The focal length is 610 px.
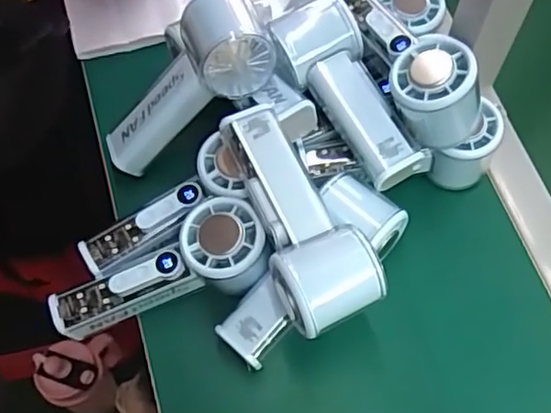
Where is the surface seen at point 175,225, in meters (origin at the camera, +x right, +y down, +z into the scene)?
(-0.069, 0.014, 0.434)

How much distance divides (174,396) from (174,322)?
0.168ft

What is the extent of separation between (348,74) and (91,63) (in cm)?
24.8

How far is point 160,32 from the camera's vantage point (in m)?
0.56

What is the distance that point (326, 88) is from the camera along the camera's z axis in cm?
44.8

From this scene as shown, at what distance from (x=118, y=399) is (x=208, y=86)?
845 millimetres

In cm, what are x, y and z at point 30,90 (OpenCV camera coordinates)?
(-22.7, -10.8, 59.4)

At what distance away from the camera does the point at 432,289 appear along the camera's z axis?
45.2cm

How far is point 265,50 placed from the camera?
43.4cm

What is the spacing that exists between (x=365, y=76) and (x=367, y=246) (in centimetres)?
14.2

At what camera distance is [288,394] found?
42.9 cm

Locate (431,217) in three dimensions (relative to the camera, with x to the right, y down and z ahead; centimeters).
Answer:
(12.4, 0.8, 47.8)

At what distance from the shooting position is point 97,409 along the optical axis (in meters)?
1.12

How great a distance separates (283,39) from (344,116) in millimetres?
69

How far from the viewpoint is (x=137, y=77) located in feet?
1.90

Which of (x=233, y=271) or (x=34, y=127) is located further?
(x=34, y=127)

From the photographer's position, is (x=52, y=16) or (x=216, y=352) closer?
(x=216, y=352)

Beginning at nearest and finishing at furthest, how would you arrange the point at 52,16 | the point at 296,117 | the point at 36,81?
1. the point at 296,117
2. the point at 52,16
3. the point at 36,81

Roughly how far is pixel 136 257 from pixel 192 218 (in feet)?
0.17

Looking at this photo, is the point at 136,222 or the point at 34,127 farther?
the point at 34,127

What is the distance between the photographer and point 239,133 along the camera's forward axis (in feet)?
1.34

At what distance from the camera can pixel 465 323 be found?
0.44m

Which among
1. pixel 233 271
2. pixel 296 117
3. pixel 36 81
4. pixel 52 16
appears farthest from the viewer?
pixel 36 81
